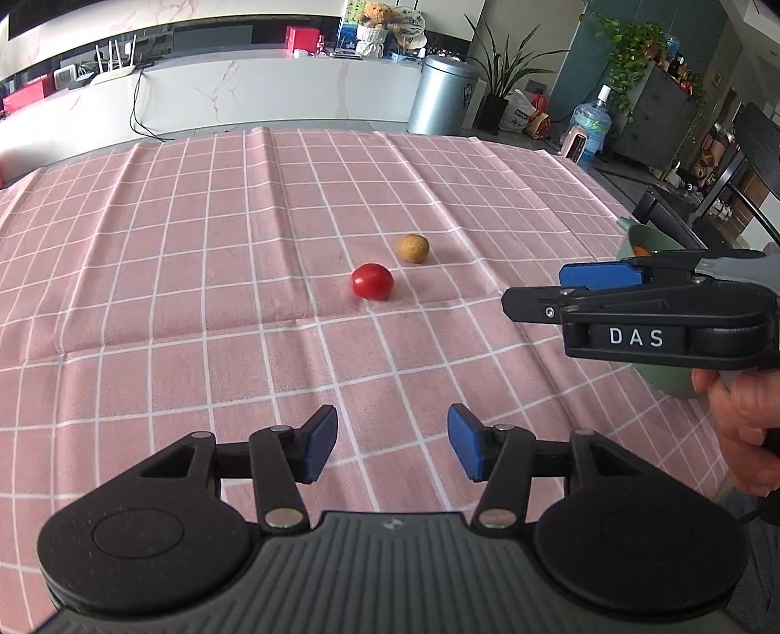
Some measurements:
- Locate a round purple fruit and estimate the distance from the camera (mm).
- Not visible.
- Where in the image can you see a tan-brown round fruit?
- (413, 247)
